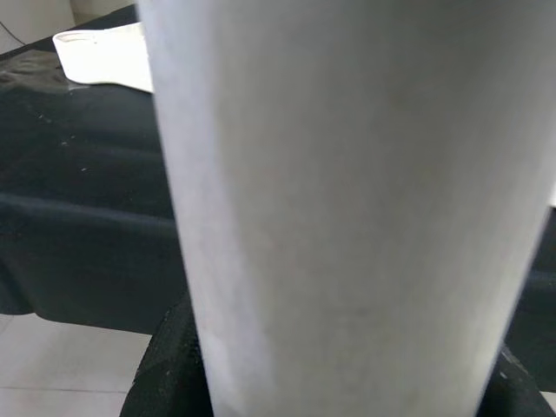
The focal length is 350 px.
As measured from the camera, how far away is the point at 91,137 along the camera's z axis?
0.28 m

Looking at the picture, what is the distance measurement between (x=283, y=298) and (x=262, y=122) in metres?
0.03

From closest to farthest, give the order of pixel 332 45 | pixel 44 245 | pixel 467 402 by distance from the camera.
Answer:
pixel 332 45 → pixel 467 402 → pixel 44 245

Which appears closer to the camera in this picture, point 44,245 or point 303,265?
point 303,265

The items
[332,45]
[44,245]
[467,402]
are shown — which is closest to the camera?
[332,45]

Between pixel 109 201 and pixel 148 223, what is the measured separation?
0.109 ft

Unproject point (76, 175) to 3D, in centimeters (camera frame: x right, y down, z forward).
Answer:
(-13.8, -2.0, 23.8)

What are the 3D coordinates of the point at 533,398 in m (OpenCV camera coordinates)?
(0.045, 0.034, 0.062)

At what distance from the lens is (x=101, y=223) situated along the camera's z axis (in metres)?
0.21

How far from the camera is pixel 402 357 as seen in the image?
0.185 feet

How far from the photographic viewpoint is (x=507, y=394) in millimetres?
62

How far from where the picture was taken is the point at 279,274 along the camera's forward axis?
0.05 m

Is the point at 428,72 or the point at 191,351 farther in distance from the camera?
the point at 191,351

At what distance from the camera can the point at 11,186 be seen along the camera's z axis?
22.4 centimetres

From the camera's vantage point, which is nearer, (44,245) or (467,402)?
(467,402)

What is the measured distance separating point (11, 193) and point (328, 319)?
242 millimetres

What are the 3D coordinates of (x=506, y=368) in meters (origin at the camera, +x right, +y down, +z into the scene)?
(0.042, 0.030, 0.065)

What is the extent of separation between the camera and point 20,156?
0.25 meters

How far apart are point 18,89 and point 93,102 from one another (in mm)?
76

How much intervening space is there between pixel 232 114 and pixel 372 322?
0.121ft

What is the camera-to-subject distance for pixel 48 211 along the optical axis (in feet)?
0.70

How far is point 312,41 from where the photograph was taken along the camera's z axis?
40 millimetres

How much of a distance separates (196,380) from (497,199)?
5.7cm
